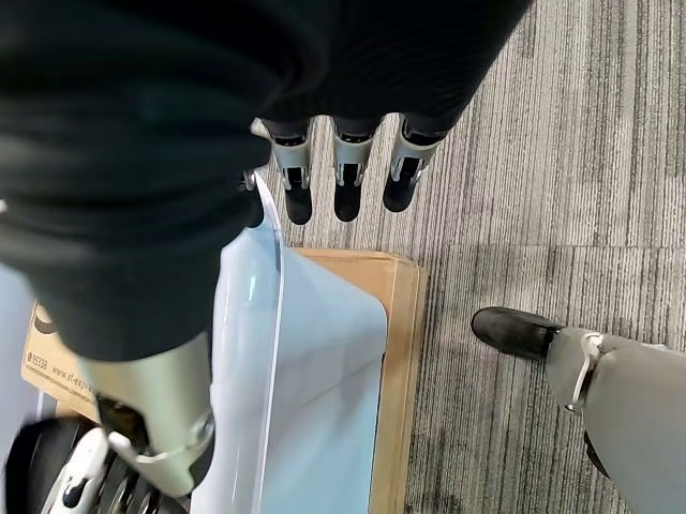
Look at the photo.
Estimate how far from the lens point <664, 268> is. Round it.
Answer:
49 centimeters
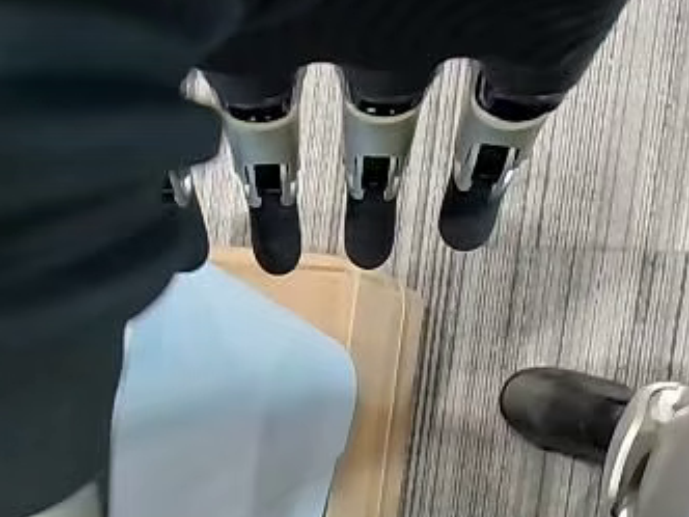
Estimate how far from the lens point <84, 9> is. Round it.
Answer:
5 centimeters
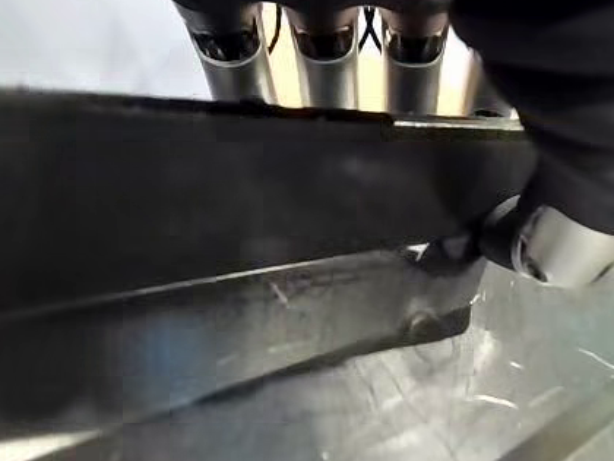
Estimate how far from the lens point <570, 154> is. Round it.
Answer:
7 centimeters
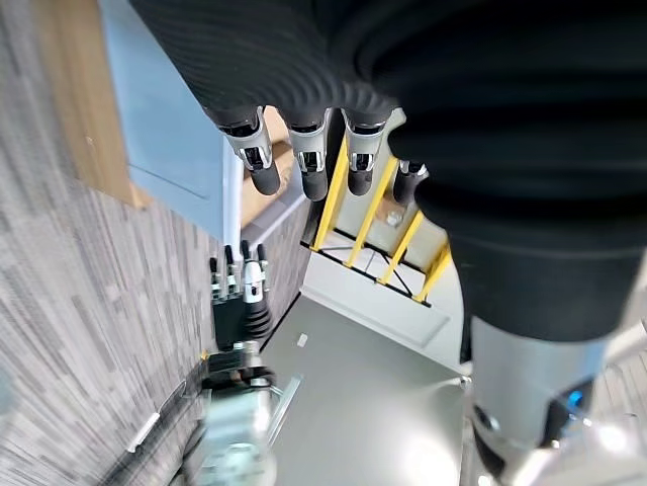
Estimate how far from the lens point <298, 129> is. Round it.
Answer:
14 centimeters
